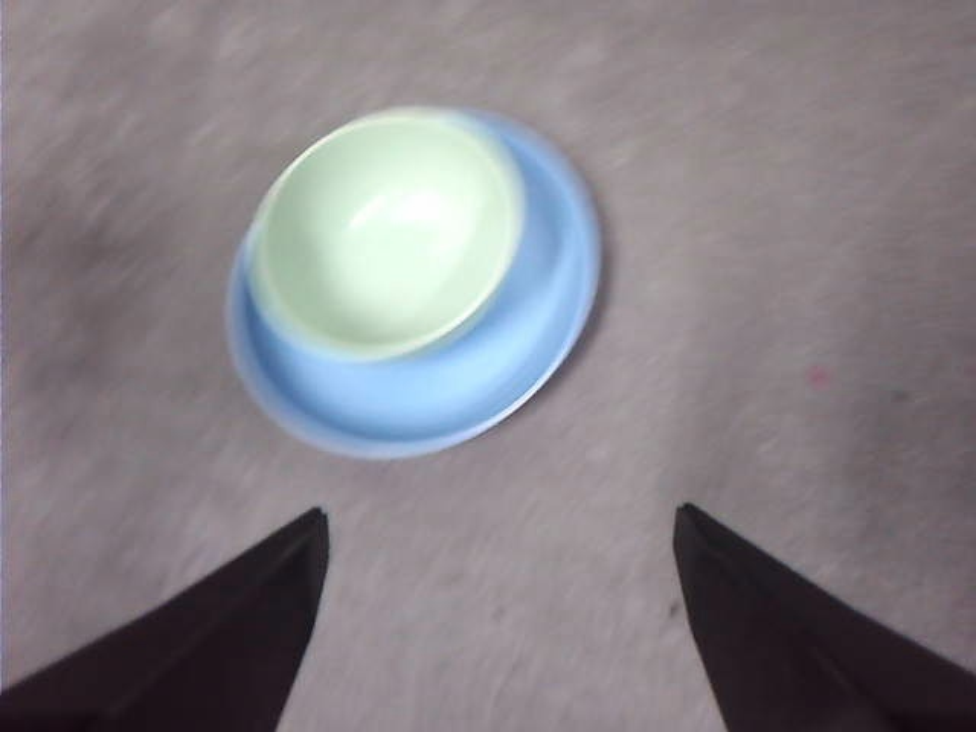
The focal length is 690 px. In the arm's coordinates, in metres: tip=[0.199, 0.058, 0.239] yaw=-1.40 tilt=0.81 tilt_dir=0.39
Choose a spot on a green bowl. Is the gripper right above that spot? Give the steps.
Green bowl: pixel (388, 232)
Spot straight below the gripper: (598, 615)
Gap right in the image ≈ -0.111 m
Gap up in the image ≈ 0.208 m
Image right, in the arm's axes = (cos(yaw), sin(yaw)) = (cos(-1.40), sin(-1.40)) = (0.170, -0.985)
Image up, in the arm's axes = (-sin(yaw), cos(yaw)) = (0.985, 0.170)
Move = gap right * image right + gap up * image up = -0.111 * (0.170, -0.985) + 0.208 * (0.985, 0.170) = (0.186, 0.145) m
Target = tip + move = (0.199, 0.058) + (0.186, 0.145) = (0.385, 0.203) m
Length of the move = sqrt(0.186^2 + 0.145^2) = 0.236 m
Lined up (within 0.02 m)? 0.236 >= 0.02, so no
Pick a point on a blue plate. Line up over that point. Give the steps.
Blue plate: pixel (421, 403)
Spot straight below the gripper: (598, 615)
Gap right in the image ≈ -0.088 m
Gap up in the image ≈ 0.106 m
Image right, in the arm's axes = (cos(yaw), sin(yaw)) = (cos(-1.40), sin(-1.40)) = (0.170, -0.985)
Image up, in the arm's axes = (-sin(yaw), cos(yaw)) = (0.985, 0.170)
Move = gap right * image right + gap up * image up = -0.088 * (0.170, -0.985) + 0.106 * (0.985, 0.170) = (0.089, 0.105) m
Target = tip + move = (0.199, 0.058) + (0.089, 0.105) = (0.288, 0.163) m
Length of the move = sqrt(0.089^2 + 0.105^2) = 0.138 m
Lined up before moving (within 0.02 m)? 0.138 >= 0.02, so no
